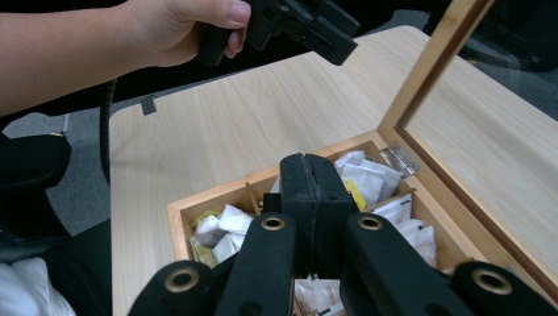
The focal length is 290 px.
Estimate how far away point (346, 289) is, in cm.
7.5
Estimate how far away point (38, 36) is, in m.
0.244
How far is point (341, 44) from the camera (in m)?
0.225
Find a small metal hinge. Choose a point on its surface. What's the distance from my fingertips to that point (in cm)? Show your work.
Where the fingertips would meet: at (300, 174), depth ~ 11.2 cm
Small metal hinge: at (400, 159), depth ~ 28.2 cm
Forward = object depth - fingertip depth = 28.2 - 11.2 = 17.0 cm
Right of the fingertips ~ 11.2 cm
Down from the fingertips ~ -0.4 cm
Total distance = sqrt(forward**2 + right**2 + down**2) = sqrt(17.0**2 + 11.2**2 + (-0.4)**2) = 20.4 cm
